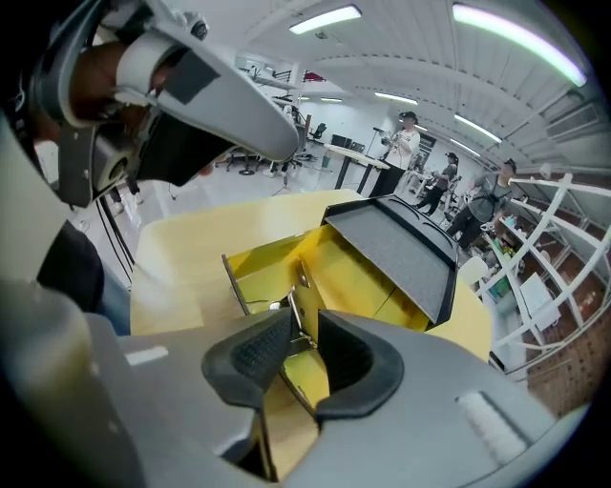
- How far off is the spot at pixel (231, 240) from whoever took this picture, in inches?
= 39.4
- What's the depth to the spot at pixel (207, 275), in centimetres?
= 75.6
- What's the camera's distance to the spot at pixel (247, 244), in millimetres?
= 1007
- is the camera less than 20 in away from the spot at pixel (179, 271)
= no
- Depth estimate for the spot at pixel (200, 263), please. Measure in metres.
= 0.802
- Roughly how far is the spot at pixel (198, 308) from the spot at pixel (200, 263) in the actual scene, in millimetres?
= 307
